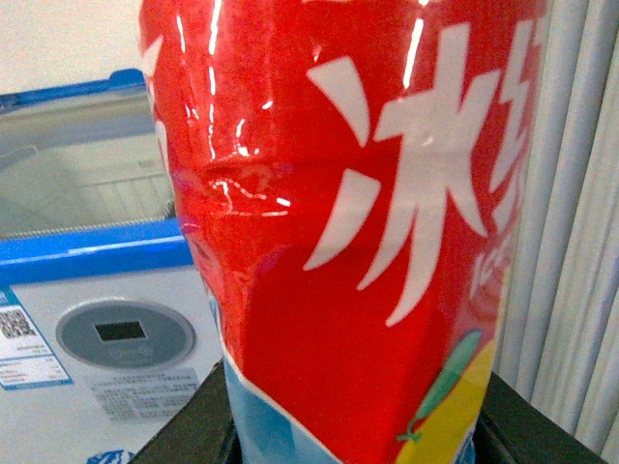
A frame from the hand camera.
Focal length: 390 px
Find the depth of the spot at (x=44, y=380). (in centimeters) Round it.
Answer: About 31cm
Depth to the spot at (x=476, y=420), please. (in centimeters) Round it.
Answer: About 7cm
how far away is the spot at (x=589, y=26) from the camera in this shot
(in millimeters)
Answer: About 344mm
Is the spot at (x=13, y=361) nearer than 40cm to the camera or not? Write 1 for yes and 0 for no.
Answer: 1
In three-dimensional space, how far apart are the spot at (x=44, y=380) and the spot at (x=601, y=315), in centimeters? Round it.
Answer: About 52cm
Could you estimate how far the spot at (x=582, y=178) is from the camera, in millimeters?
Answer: About 393mm
